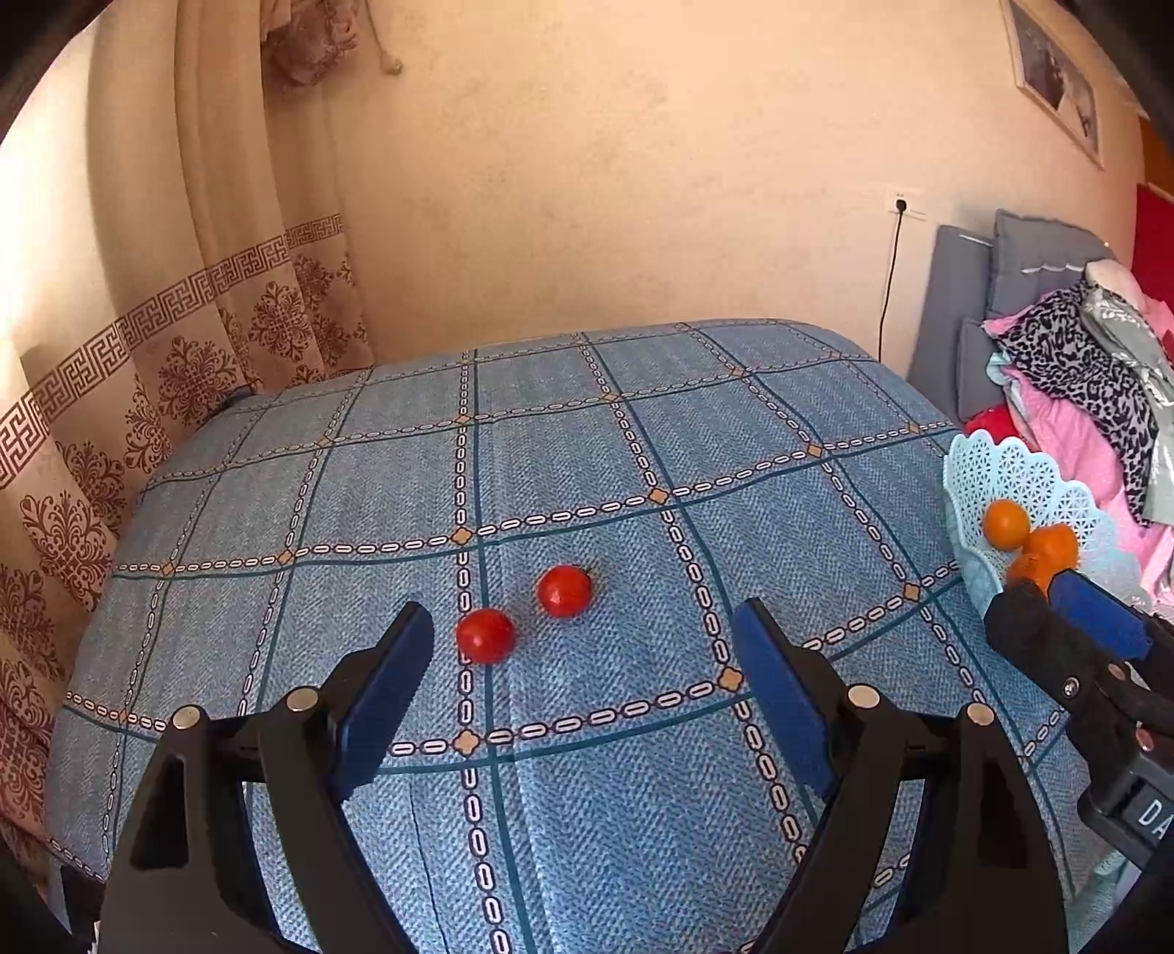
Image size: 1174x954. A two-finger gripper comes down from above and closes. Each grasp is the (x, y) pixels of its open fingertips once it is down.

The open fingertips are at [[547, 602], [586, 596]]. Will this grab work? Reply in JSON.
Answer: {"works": false, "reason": "too_narrow"}

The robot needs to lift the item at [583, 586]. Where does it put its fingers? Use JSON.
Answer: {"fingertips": [[520, 607], [612, 591]]}

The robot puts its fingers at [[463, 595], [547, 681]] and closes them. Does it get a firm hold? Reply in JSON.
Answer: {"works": true}

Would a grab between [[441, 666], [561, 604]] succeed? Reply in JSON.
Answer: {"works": false, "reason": "blocked"}

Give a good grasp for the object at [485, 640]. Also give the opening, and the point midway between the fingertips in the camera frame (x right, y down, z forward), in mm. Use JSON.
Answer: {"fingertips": [[459, 613], [524, 681]], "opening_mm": 53, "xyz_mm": [-46, 79, 208]}

